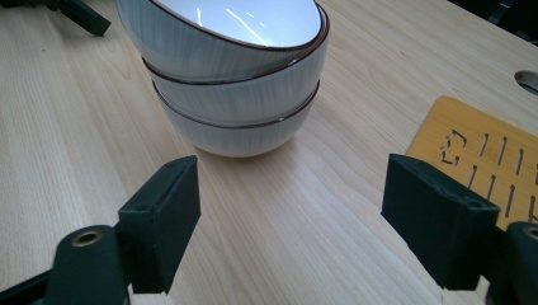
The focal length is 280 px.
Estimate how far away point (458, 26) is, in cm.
38.8
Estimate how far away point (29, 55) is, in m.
0.277
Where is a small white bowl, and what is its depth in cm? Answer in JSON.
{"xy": [251, 101], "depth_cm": 14.4}
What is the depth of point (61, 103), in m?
0.243
